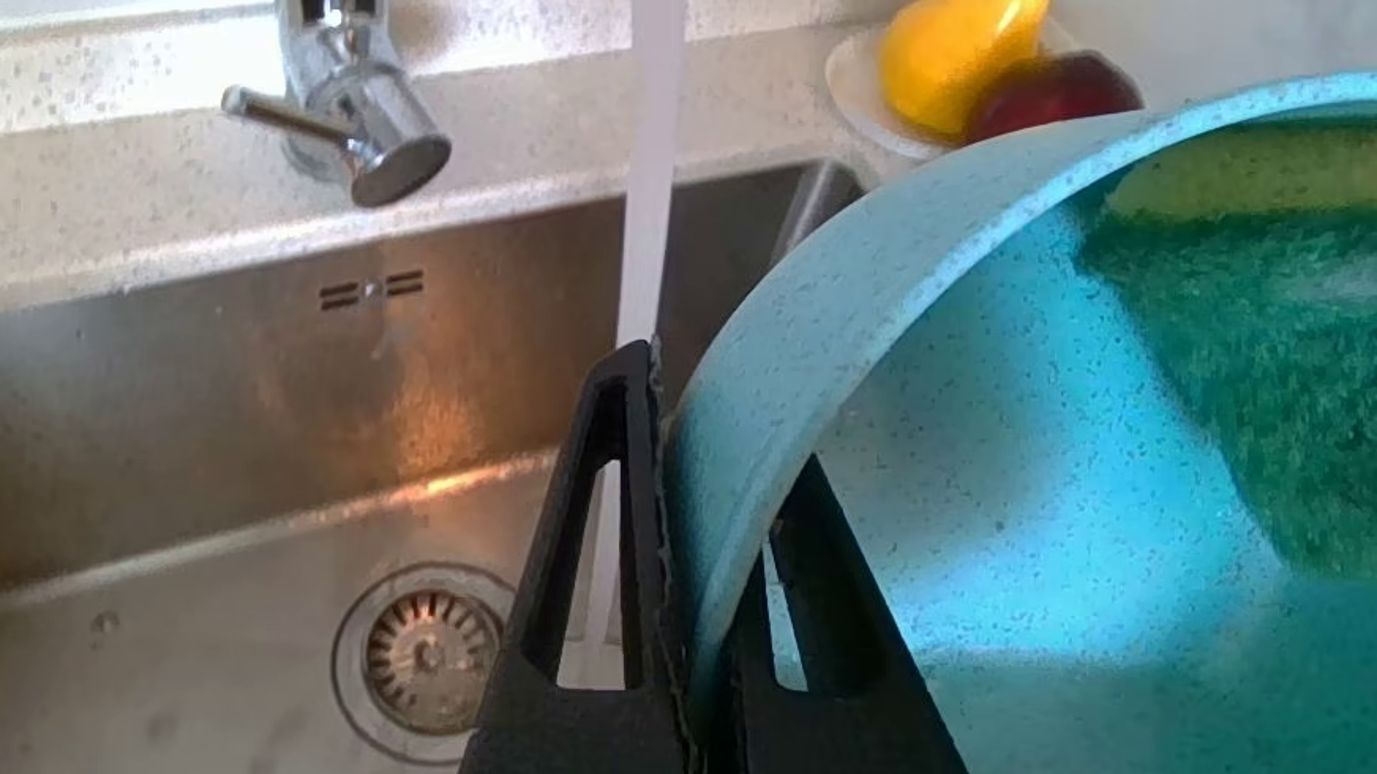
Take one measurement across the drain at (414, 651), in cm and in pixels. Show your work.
True size ≈ 10.6 cm
Edge pixels: (382, 749), (443, 565)
Size in pixels = √((443 - 382)² + (749 - 565)²) = 194 px
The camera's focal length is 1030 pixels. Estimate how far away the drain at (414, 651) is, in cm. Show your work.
Distance from the camera = focal length · true size / size in pixels = 1030 · 10.6 / 194 = 56.3 cm
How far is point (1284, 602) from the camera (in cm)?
17.8
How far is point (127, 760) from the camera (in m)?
0.51
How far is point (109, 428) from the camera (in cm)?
48.2
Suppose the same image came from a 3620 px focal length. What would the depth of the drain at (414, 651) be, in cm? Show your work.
Distance from the camera = focal length · true size / size in pixels = 3620 · 10.6 / 194 = 197.8 cm
